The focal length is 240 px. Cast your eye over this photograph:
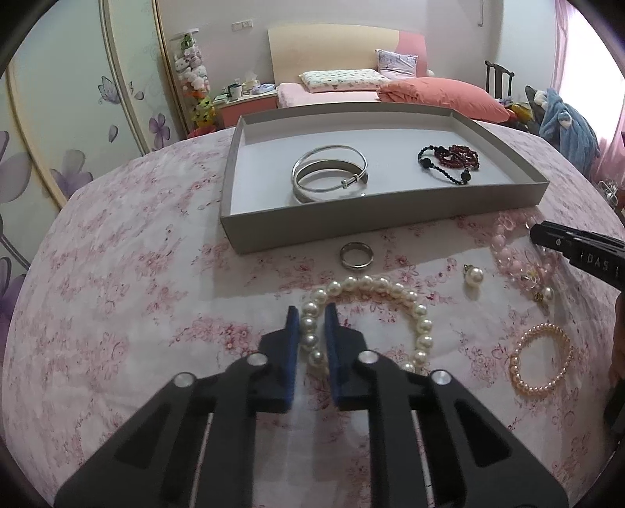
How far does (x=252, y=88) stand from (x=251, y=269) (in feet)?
6.583

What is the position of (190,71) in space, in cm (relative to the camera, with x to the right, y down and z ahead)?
(-95.3, -143.7, 128.0)

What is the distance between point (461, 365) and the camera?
103mm

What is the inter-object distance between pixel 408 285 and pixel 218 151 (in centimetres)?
27.4

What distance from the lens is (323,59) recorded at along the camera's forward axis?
155.5 centimetres

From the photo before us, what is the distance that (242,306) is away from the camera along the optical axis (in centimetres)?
13.6

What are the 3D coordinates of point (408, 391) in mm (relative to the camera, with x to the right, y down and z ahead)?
(32, 44, 64)

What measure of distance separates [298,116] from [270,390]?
12.04 inches

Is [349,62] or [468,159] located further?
[349,62]

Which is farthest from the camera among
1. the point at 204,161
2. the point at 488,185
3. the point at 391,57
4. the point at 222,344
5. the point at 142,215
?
the point at 391,57

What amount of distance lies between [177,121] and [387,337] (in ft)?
7.440

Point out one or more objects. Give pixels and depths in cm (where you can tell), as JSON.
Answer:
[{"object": "pearl earring", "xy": [474, 276], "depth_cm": 12.9}, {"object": "silver ring", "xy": [356, 255]}, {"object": "white pearl bracelet", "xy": [406, 305]}, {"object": "bed", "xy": [391, 94], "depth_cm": 115.6}, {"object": "small peach pearl bracelet", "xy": [541, 362]}, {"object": "grey tray", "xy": [374, 211], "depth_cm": 15.0}]

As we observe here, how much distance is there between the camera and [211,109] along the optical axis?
1.561 metres

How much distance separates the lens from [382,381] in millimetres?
65

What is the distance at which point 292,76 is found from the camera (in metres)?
1.628

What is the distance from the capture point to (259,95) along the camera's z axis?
1.507m

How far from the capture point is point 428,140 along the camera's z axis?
0.265m

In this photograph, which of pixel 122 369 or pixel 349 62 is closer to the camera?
pixel 122 369
